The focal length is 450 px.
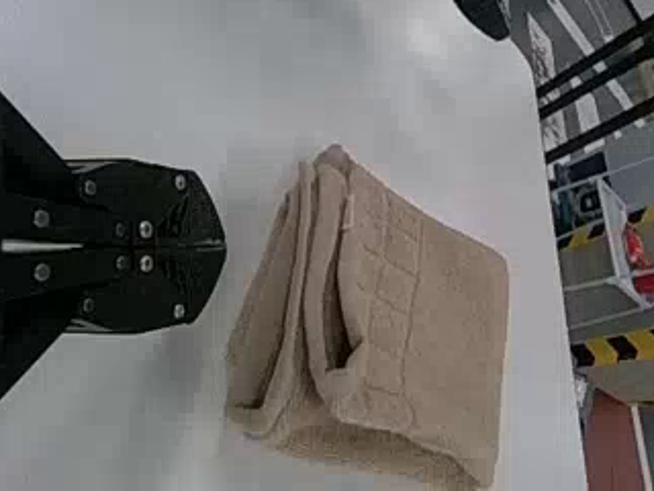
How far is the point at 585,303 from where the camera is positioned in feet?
6.740

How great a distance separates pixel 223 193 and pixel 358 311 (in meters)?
0.109

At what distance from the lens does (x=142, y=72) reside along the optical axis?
27.4 centimetres

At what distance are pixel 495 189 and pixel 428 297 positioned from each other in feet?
0.850

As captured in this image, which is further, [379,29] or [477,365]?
[379,29]

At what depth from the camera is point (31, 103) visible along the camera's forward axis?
0.230 meters

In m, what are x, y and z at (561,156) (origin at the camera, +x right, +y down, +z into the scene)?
(1.115, -0.424, 2.004)

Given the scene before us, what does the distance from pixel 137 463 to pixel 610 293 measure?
227.8 cm

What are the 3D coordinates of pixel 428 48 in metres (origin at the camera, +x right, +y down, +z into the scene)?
(0.122, -0.237, 0.521)

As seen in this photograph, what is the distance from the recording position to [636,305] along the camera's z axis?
6.036 feet

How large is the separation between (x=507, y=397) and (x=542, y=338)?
0.106m

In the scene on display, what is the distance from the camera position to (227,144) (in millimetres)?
294

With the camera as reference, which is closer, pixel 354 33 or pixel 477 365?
pixel 477 365

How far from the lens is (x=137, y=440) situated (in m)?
0.205

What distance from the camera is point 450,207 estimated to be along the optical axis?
16.89 inches

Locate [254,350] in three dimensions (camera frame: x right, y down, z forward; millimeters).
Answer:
(-38, 56, 243)

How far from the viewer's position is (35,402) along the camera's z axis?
0.191 m

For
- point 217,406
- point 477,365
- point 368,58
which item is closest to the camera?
point 217,406

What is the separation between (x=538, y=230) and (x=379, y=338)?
36.6 cm

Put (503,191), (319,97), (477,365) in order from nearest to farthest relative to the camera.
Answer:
(477,365)
(319,97)
(503,191)

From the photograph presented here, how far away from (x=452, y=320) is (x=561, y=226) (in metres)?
2.469

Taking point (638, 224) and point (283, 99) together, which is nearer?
point (283, 99)

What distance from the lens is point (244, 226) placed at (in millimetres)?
278
